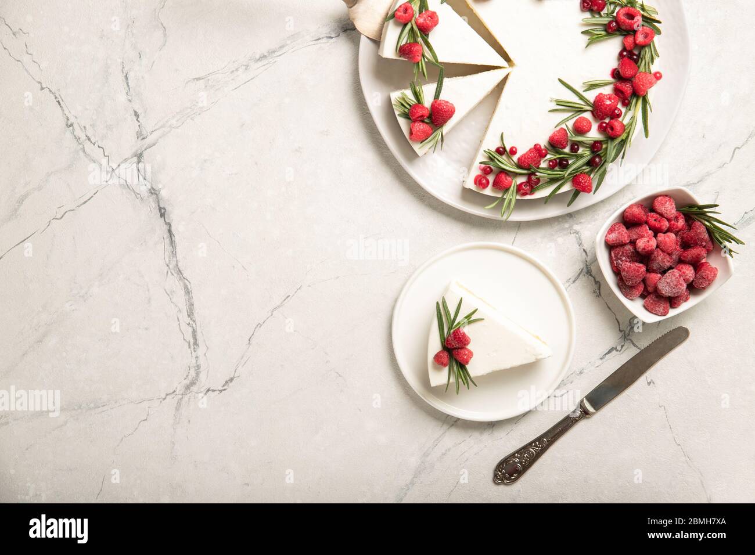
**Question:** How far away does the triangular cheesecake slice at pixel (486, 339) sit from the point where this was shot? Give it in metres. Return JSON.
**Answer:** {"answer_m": 0.56}

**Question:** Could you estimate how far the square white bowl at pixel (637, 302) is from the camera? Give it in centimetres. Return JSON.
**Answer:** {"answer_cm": 56}

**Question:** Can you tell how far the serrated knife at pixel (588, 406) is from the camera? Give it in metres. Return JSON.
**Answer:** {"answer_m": 0.59}

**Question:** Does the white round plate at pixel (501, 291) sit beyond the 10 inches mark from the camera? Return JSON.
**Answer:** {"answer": true}

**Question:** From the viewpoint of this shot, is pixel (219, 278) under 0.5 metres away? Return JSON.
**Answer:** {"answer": false}

